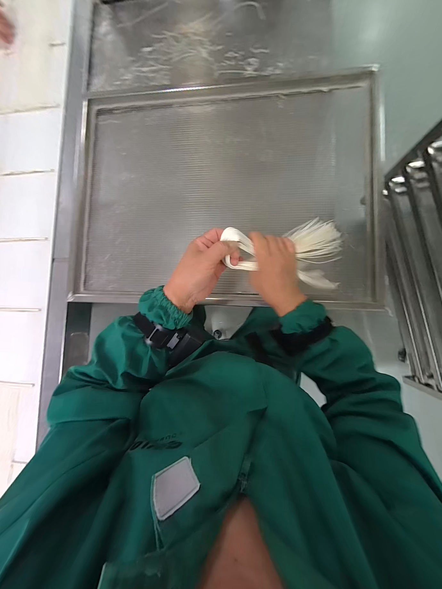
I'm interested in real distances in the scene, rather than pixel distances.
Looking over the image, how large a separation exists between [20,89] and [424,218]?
53.63 inches

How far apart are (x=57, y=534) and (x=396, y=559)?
9.83 inches

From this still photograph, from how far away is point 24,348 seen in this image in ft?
1.945

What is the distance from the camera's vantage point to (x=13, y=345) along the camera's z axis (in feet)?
1.947

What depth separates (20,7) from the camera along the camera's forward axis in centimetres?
68.3

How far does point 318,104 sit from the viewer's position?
0.556 m

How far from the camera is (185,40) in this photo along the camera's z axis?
618 mm

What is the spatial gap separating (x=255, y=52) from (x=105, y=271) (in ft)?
2.426

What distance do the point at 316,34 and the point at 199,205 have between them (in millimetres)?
550

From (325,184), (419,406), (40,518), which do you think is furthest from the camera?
(419,406)

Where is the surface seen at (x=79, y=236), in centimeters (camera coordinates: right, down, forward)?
(-40.2, -16.5, 60.7)

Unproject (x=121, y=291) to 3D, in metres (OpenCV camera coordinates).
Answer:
(-0.272, -0.009, 0.583)

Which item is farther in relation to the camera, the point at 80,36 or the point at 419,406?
the point at 419,406

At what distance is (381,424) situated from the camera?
27.0 cm

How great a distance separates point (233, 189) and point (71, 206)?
470 mm

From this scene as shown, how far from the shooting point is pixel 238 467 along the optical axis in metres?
0.206

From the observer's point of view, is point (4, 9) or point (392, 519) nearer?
point (392, 519)

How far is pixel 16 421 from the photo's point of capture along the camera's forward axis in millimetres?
585

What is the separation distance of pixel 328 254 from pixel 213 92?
0.581 m

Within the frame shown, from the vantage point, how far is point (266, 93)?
0.576m

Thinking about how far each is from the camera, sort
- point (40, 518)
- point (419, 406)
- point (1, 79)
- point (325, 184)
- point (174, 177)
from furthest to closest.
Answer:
point (419, 406), point (1, 79), point (174, 177), point (325, 184), point (40, 518)

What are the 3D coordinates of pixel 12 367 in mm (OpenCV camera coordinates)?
(-581, 204, 596)

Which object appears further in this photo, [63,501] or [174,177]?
[174,177]
